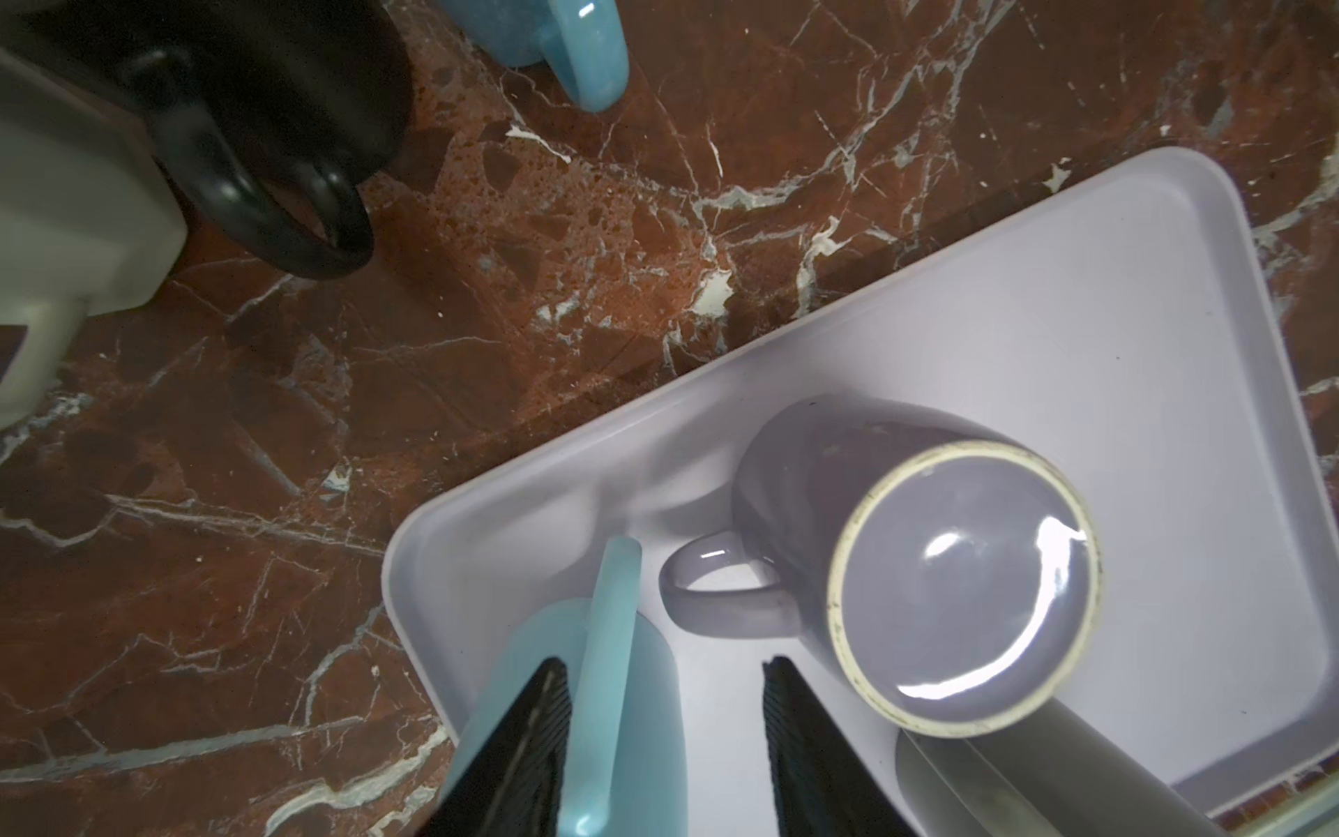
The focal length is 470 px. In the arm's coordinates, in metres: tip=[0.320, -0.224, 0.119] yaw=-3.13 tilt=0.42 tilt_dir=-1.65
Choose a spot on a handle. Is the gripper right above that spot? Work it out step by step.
Handle: at (760, 612)
Going straight down, the gripper lands at: (652, 532)
Error right in the picture ≈ 0.029 m
Error up in the picture ≈ -0.003 m
Picture right, in the arm's axes = (cos(yaw), sin(yaw)) = (cos(-3.13), sin(-3.13)) = (-1.000, -0.012)
Picture up, in the arm's axes = (-sin(yaw), cos(yaw)) = (0.012, -1.000)
Move = error right × picture right + error up × picture up = 0.029 × (-1.000, -0.012) + (-0.003) × (0.012, -1.000) = (-0.029, 0.003) m
New position = tip + move = (0.320, -0.224) + (-0.029, 0.003) = (0.291, -0.221) m
Length of the move = √((-0.029)² + 0.003²) = 0.029 m
Lined up (within 0.02 m)? 0.029 ≥ 0.02, so no
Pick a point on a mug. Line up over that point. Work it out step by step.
Mug: at (913, 533)
Going straight down, the gripper lands at: (652, 532)
Error right in the picture ≈ 0.064 m
Error up in the picture ≈ 0.022 m
Picture right, in the arm's axes = (cos(yaw), sin(yaw)) = (cos(-3.13), sin(-3.13)) = (-1.000, -0.012)
Picture up, in the arm's axes = (-sin(yaw), cos(yaw)) = (0.012, -1.000)
Move = error right × picture right + error up × picture up = 0.064 × (-1.000, -0.012) + 0.022 × (0.012, -1.000) = (-0.064, -0.023) m
New position = tip + move = (0.320, -0.224) + (-0.064, -0.023) = (0.256, -0.247) m
Length of the move = √((-0.064)² + (-0.023)²) = 0.068 m
Lined up before the move (within 0.02 m)? 0.068 ≥ 0.02, so no
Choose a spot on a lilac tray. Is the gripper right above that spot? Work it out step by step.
Lilac tray: at (1085, 326)
Going straight down, the gripper lands at: (652, 532)
Error right in the picture ≈ 0.190 m
Error up in the picture ≈ 0.082 m
Picture right, in the arm's axes = (cos(yaw), sin(yaw)) = (cos(-3.13), sin(-3.13)) = (-1.000, -0.012)
Picture up, in the arm's axes = (-sin(yaw), cos(yaw)) = (0.012, -1.000)
Move = error right × picture right + error up × picture up = 0.190 × (-1.000, -0.012) + 0.082 × (0.012, -1.000) = (-0.189, -0.084) m
New position = tip + move = (0.320, -0.224) + (-0.189, -0.084) = (0.131, -0.308) m
Length of the move = √((-0.189)² + (-0.084)²) = 0.207 m
Lined up (within 0.02 m)? 0.207 ≥ 0.02, so no
